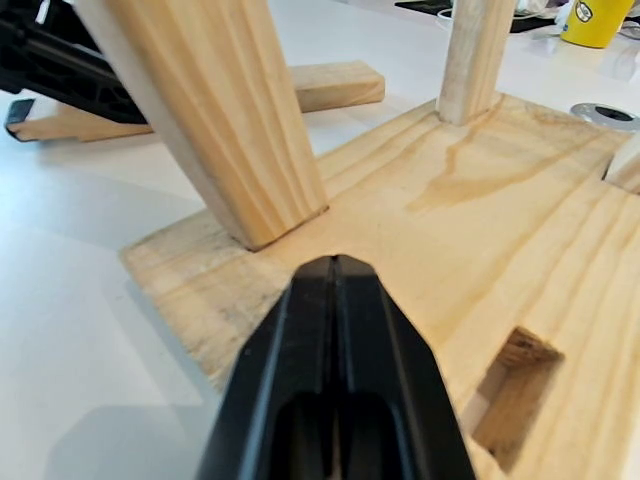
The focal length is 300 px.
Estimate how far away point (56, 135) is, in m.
0.194
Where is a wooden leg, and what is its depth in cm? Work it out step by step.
Pixel: (212, 87)
Edges: (159, 132), (281, 53)
Size in the image = sqrt((281 - 159)^2 + (132 - 53)^2) = 145 px
True size ≈ 4.4 cm
Distance from the camera = focal length * true size / size in the image = 300 * 4.4 / 145 = 9.1 cm
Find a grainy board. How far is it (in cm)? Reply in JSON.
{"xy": [487, 222], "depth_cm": 12.5}
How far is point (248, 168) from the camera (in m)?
0.098
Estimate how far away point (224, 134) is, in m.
0.091
